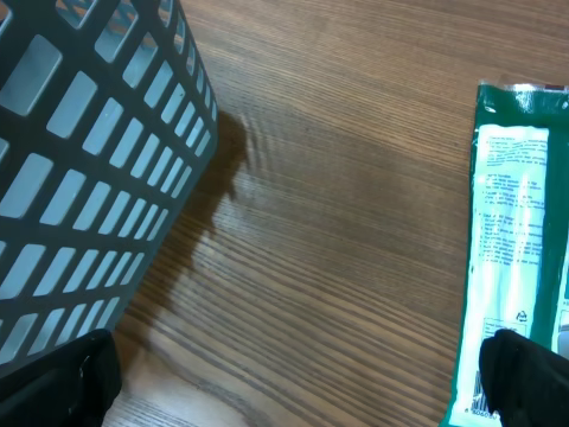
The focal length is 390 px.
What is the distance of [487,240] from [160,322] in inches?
10.72

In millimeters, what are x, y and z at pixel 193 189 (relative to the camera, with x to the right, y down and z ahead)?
(-80, -22, 346)

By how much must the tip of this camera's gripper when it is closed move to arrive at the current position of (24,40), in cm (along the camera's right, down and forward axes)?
(-8.8, -8.9, 3.2)

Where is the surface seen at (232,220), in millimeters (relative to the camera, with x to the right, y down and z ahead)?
(-44, 6, 336)

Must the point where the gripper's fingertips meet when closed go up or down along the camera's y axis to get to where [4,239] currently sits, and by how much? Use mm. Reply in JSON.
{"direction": "up", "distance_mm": 24}

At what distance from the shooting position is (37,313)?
198 millimetres

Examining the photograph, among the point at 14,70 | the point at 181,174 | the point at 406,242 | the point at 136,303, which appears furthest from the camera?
the point at 136,303

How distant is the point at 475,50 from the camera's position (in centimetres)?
33.6

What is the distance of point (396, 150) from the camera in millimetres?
328

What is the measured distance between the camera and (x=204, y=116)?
27.9 cm

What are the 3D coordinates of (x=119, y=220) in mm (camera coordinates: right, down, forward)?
(-96, 4, 229)

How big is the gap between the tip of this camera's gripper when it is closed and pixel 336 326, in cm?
22.2

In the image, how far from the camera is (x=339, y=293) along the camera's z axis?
31.1 cm

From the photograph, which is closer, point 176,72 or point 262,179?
point 176,72

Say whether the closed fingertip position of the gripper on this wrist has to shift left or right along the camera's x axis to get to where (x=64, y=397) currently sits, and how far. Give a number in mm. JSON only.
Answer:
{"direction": "left", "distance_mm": 47}

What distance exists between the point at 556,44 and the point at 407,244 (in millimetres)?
226

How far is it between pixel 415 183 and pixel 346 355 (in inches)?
5.97

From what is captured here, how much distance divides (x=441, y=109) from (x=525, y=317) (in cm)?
18.1

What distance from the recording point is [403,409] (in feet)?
0.945

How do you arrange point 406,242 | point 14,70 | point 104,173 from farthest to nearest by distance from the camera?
point 406,242 > point 104,173 > point 14,70

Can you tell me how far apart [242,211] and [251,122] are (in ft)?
0.270

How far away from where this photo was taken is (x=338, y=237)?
32.0 centimetres

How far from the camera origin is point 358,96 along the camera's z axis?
342 millimetres

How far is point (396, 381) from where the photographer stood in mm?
293

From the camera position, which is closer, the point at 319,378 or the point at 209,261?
the point at 319,378

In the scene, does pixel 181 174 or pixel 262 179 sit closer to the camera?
pixel 181 174

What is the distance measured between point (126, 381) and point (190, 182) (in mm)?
173
